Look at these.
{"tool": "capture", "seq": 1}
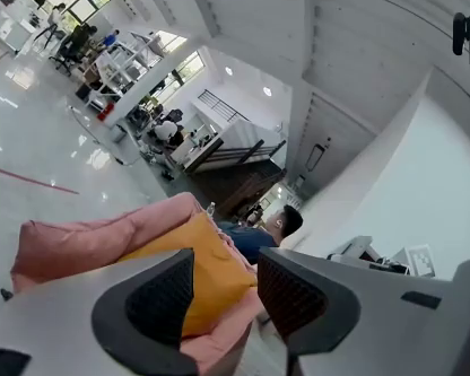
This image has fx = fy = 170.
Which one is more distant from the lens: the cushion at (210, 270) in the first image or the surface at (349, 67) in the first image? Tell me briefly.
The more distant is the surface at (349, 67) in the first image.
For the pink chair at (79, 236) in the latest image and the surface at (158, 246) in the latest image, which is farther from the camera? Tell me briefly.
The farther one is the surface at (158, 246) in the latest image.
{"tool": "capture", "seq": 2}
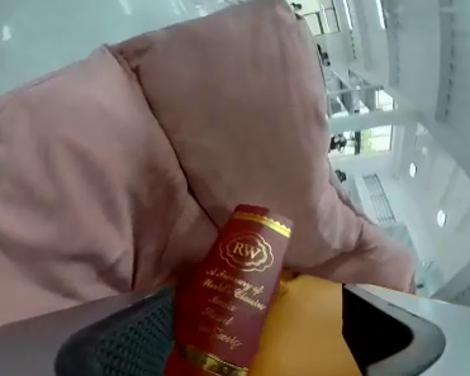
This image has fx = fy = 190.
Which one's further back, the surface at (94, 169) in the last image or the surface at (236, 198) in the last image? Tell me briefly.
The surface at (236, 198) in the last image is more distant.
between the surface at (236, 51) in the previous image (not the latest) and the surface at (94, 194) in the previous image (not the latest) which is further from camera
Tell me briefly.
The surface at (236, 51) in the previous image (not the latest), by depth.
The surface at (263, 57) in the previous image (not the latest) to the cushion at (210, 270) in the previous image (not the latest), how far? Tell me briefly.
Roughly 2.90 metres in a straight line.
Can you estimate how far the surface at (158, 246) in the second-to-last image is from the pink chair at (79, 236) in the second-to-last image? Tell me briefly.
approx 0.28 metres
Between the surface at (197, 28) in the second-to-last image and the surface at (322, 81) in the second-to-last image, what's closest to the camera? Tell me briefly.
That would be the surface at (322, 81) in the second-to-last image.
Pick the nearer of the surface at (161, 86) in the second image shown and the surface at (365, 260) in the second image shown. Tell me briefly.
Should be the surface at (161, 86) in the second image shown.
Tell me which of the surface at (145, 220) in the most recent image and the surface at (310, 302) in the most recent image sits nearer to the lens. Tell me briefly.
The closer one is the surface at (145, 220) in the most recent image.
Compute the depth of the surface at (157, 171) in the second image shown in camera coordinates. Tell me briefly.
Estimated at 0.15 metres.
